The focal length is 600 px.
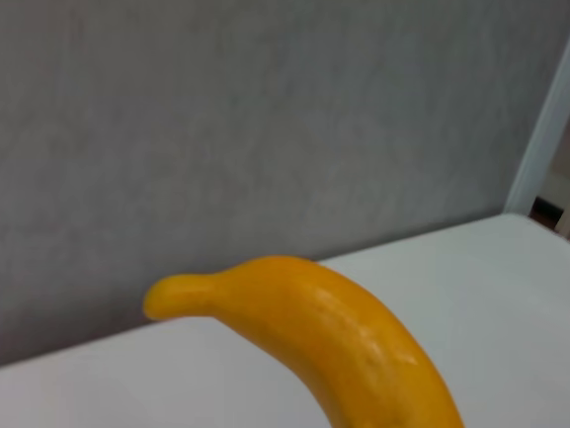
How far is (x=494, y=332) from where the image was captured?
22.71 inches

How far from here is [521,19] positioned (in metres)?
0.605

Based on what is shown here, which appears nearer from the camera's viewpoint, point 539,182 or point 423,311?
point 423,311

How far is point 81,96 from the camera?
410 millimetres

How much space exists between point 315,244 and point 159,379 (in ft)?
0.737

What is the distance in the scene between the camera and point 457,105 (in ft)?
2.052

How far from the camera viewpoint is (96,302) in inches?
20.01

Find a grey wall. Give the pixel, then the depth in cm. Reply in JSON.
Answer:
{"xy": [258, 98], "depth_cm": 48.5}

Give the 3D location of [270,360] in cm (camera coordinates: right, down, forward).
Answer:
(-1.2, 12.0, 49.7)

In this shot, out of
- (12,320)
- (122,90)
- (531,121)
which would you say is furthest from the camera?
(531,121)

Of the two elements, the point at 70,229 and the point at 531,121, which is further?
the point at 531,121

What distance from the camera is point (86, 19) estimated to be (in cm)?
38.5

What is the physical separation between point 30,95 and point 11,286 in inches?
6.07

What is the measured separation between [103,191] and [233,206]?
4.74 inches

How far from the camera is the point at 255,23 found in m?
0.449

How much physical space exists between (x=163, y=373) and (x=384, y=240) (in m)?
0.313

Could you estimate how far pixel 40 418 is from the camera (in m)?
0.415

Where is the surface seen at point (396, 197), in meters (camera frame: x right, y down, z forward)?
(0.120, -0.018, 0.652)
